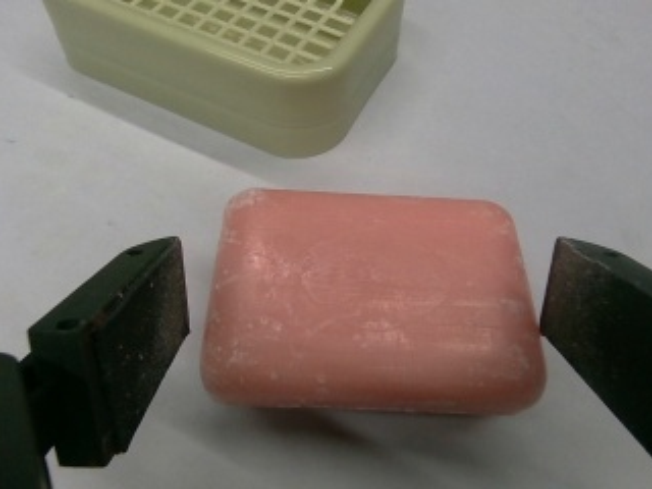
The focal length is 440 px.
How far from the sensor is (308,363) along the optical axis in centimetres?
7.8

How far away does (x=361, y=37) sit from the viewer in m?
0.141

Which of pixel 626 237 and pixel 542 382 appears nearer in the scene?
pixel 542 382

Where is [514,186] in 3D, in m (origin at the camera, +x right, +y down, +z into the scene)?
(0.066, -0.020, 0.155)

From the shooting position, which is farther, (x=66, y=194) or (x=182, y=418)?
(x=66, y=194)

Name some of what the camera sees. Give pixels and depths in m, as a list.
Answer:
- soap dish [233, 62]: 0.134 m

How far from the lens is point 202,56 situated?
0.449 ft

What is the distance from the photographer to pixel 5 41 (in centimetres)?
18.1

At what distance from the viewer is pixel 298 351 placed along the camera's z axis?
7.9cm

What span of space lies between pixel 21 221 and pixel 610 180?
0.658 feet

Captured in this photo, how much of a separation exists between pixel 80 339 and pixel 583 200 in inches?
6.21

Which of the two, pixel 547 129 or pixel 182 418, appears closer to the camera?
pixel 182 418

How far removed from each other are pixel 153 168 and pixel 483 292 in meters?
0.117

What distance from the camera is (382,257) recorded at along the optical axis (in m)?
0.088

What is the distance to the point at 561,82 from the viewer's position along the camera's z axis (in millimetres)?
184

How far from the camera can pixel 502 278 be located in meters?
0.088

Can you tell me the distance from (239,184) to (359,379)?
0.299ft

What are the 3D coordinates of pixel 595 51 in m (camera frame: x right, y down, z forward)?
(0.121, -0.086, 0.196)
